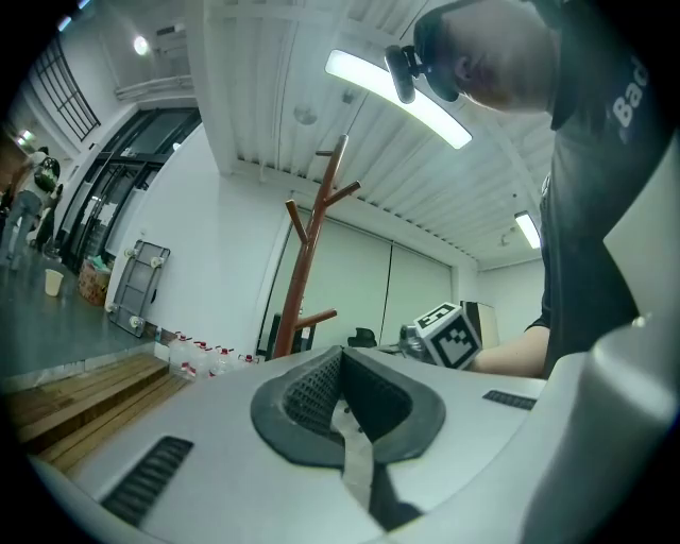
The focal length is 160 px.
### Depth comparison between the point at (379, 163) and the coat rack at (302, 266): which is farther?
The point at (379, 163).

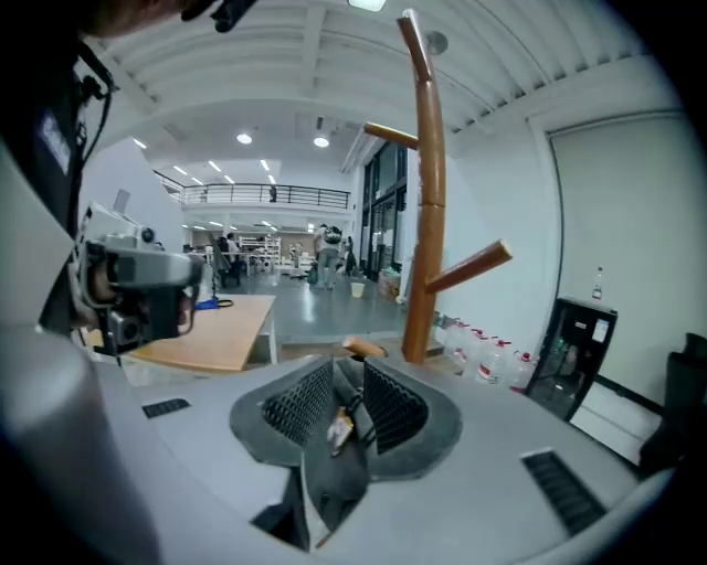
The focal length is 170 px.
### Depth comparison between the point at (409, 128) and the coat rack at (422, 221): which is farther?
The point at (409, 128).

